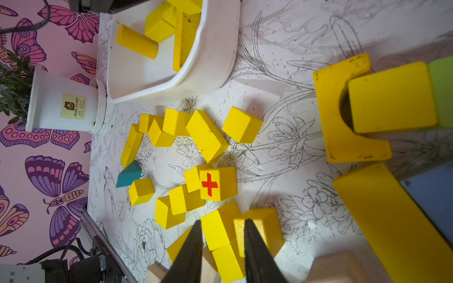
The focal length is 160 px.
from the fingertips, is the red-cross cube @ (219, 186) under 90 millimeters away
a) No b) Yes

b

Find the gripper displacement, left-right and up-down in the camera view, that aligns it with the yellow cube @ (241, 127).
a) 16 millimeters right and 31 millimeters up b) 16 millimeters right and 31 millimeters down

a

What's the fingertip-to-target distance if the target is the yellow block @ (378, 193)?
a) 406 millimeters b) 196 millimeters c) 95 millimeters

c

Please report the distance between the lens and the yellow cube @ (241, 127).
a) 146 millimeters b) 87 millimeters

a

